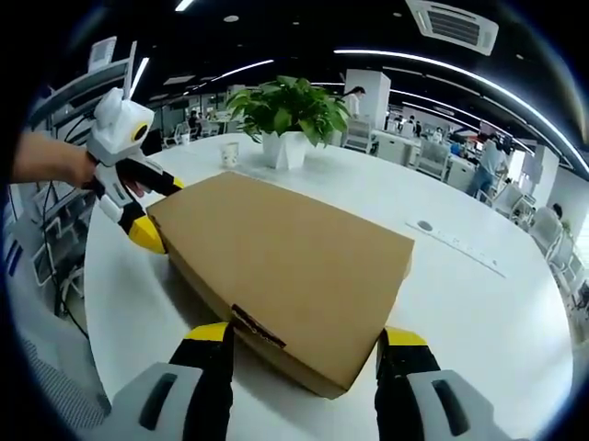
measured depth of the spot at (x=314, y=338) (centimetres) = 9.0
the spot at (x=417, y=123) ↔ the spot at (x=314, y=338) distance (centimetres) = 694.5
the spot at (x=199, y=329) vs the spot at (x=373, y=220) nearer = spot at (x=199, y=329)
the spot at (x=334, y=348) distance to camera (centimetres) = 8.5
the spot at (x=417, y=123) vs the spot at (x=424, y=157) farther = spot at (x=417, y=123)
Euclidean distance the spot at (x=373, y=220) to the spot at (x=199, y=329) (centimetres) = 36.2
depth at the spot at (x=239, y=311) (centimetres) = 10.1
3D dist the spot at (x=239, y=311) to the spot at (x=334, y=348) (centimetres) = 5.6
